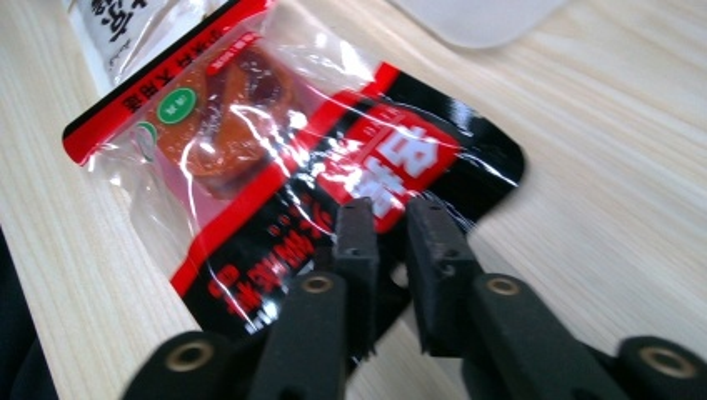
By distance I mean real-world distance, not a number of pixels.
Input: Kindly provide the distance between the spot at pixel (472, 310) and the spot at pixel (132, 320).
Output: My estimate is 125mm.
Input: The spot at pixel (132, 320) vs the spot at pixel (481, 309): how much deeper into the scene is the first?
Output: The spot at pixel (132, 320) sits 70mm further back.
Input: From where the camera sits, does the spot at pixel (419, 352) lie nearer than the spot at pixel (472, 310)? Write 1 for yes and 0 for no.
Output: 0
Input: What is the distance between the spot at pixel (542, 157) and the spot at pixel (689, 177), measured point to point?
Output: Somewhere around 45mm.
